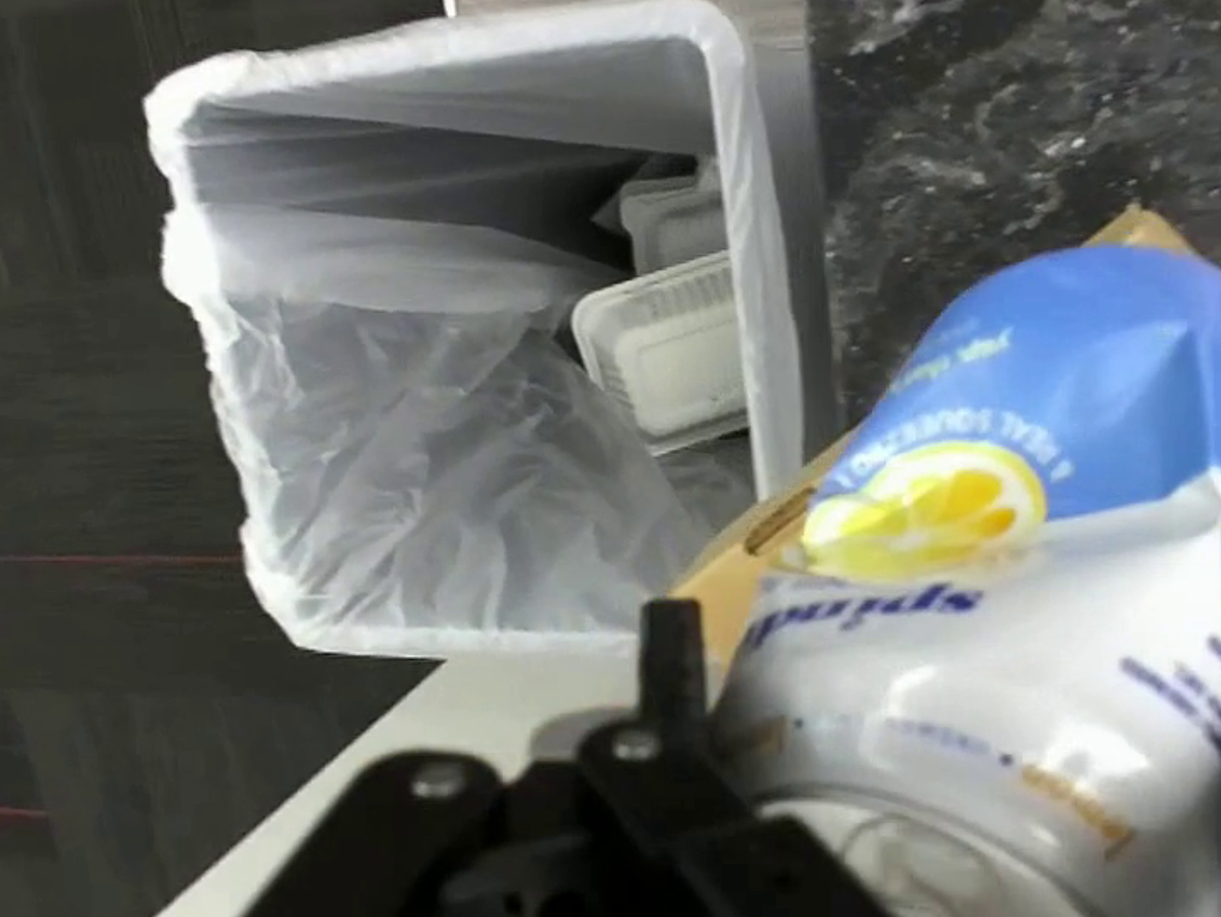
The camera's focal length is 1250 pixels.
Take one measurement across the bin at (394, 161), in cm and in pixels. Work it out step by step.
True size ≈ 37.3 cm
Edges: (461, 17), (535, 651)
Size in pixels = sqrt((535 - 461)^2 + (651 - 17)^2) = 638 px
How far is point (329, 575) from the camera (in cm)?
85.3
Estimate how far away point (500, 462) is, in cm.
93.2
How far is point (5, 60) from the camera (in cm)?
167.3
